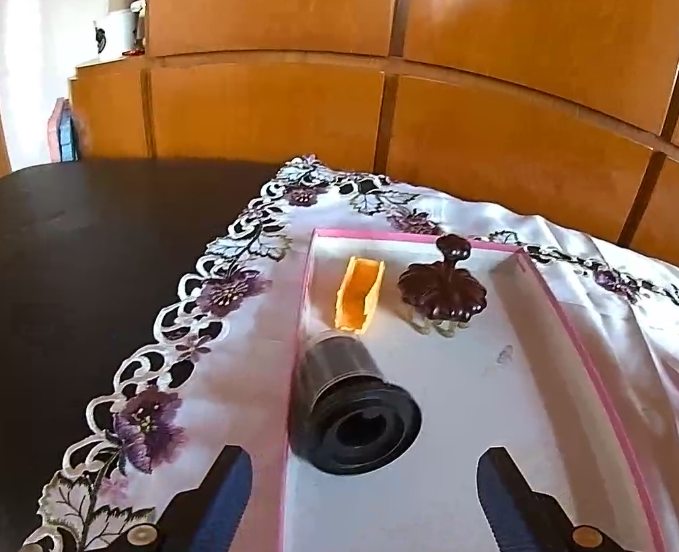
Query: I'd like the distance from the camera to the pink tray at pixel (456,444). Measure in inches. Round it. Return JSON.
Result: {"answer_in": 8}
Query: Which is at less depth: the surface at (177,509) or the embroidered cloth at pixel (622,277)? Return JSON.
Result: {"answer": "surface at (177,509)"}
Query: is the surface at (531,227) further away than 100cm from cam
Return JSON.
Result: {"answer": false}
